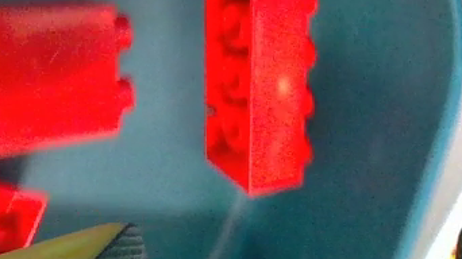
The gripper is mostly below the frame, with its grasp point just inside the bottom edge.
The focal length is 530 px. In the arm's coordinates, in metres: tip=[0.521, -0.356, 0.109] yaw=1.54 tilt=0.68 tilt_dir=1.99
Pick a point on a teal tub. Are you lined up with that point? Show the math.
Teal tub: at (401, 143)
Where the gripper would land if lowered vertically: (134, 125)
Gap right in the image ≈ 0.060 m
Gap up in the image ≈ -0.002 m
Image right, in the arm's axes = (cos(yaw), sin(yaw)) = (cos(1.54), sin(1.54)) = (0.031, 1.000)
Image up, in the arm's axes = (-sin(yaw), cos(yaw)) = (-1.000, 0.031)
Move = gap right × image right + gap up × image up = 0.060 × (0.031, 1.000) + (-0.002) × (-1.000, 0.031) = (0.004, 0.060) m
Target = tip + move = (0.521, -0.356) + (0.004, 0.060) = (0.525, -0.296) m
Length of the move = √(0.004² + 0.060²) = 0.060 m
Lined up (within 0.02 m)? 0.060 ≥ 0.02, so no
